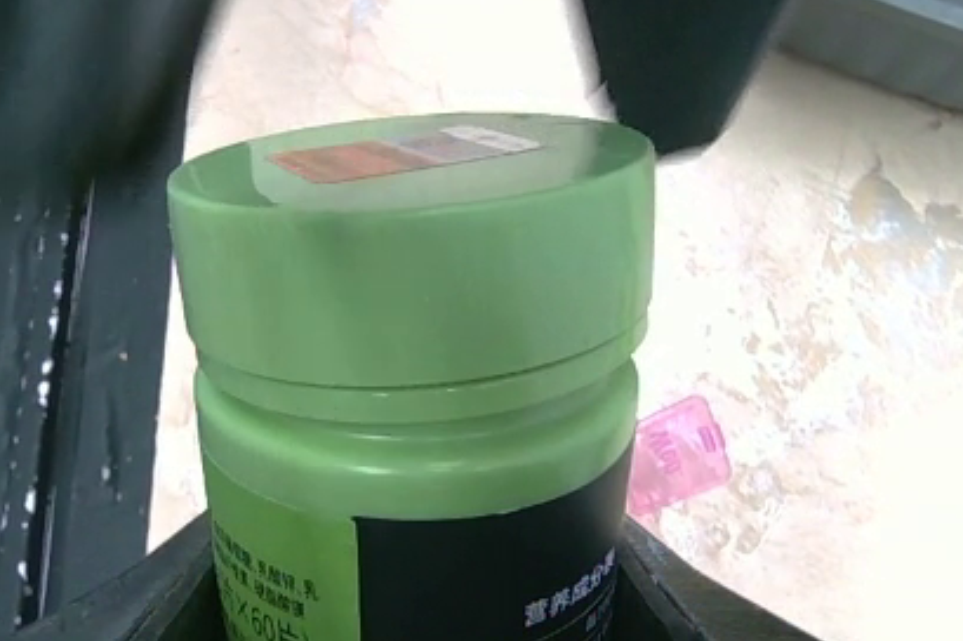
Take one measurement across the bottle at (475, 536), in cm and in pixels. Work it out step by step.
Physical span ≈ 4.3 cm
Edge pixels: (215, 536), (618, 536)
Span in the image = 618 - 215 = 403 px
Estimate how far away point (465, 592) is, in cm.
9.0
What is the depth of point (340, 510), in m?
0.09
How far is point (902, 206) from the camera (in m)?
0.34
